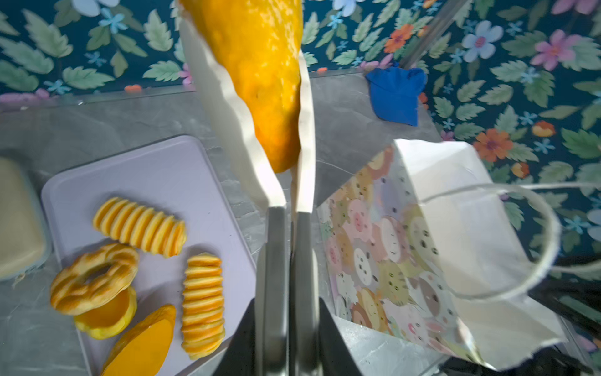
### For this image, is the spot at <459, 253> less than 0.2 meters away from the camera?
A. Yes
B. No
B. No

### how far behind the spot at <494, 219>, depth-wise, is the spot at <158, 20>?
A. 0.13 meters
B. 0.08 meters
A. 0.13 meters

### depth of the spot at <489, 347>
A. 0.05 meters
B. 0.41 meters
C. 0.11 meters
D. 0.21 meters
D. 0.21 meters

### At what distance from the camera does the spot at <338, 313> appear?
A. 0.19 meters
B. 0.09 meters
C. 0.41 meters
C. 0.41 meters

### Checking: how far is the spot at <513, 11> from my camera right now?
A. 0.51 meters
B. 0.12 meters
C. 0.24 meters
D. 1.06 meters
A. 0.51 meters

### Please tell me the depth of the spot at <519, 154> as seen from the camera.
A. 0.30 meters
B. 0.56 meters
B. 0.56 meters

